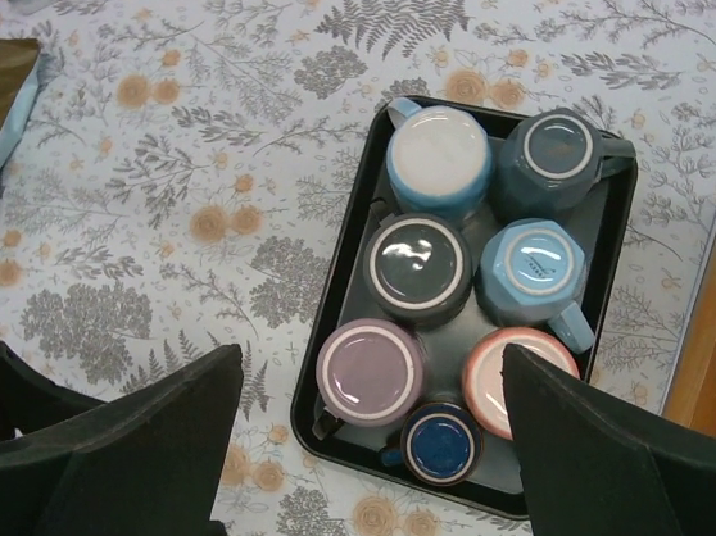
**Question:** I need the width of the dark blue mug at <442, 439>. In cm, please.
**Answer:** Width-wise, the dark blue mug at <442, 439> comes in at 6.0 cm.

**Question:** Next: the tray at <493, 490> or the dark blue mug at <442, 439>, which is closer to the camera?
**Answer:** Of the dark blue mug at <442, 439> and the tray at <493, 490>, the one nearer the lens is the dark blue mug.

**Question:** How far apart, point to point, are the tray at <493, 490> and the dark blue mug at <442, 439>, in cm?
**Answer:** The direct distance between the tray at <493, 490> and the dark blue mug at <442, 439> works out to 10.4 cm.

